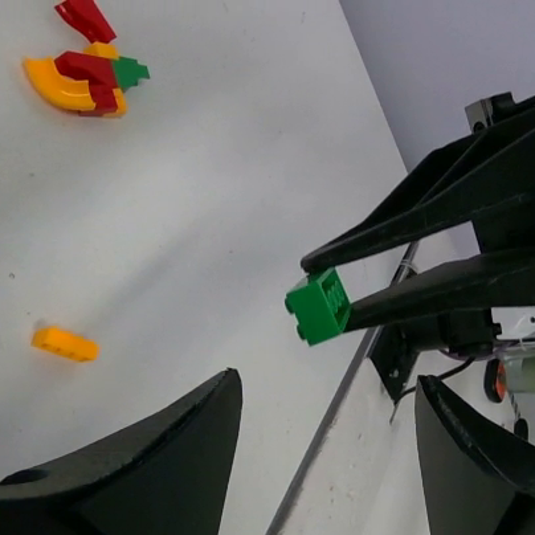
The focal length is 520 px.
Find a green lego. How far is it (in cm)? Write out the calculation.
Location: (317, 301)
Edge pixels: (306, 278), (332, 336)
Span in pixels = √((332 - 306)² + (336 - 278)²) = 64 px
Actual span ≈ 1.8 cm
Depth = focal length · actual span / span in pixels = 520 · 1.8 / 64 = 14.6 cm
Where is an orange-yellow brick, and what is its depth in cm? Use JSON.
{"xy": [54, 340], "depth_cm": 29.6}
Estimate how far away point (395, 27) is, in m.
0.726
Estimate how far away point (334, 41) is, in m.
0.668
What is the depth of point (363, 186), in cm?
68.3
